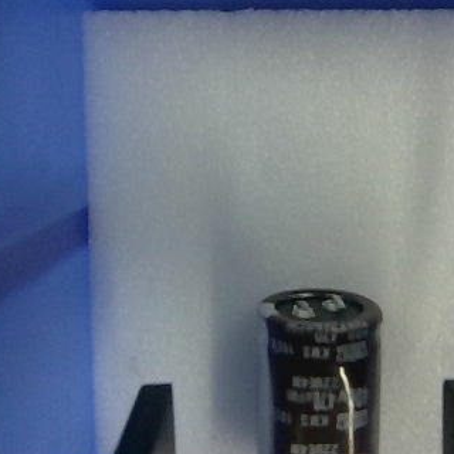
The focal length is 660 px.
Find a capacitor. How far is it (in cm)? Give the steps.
Position in the image: (318, 414)
Edges: (260, 399), (378, 401)
Apparent size = sqrt((378 - 260)^2 + (401 - 399)^2) = 118 px
Actual size: about 2.8 cm
Depth = focal length * actual size / apparent size = 660 * 2.8 / 118 = 15.7 cm
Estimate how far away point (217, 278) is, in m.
0.190
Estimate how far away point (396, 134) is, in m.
0.178
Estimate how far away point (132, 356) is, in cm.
19.6
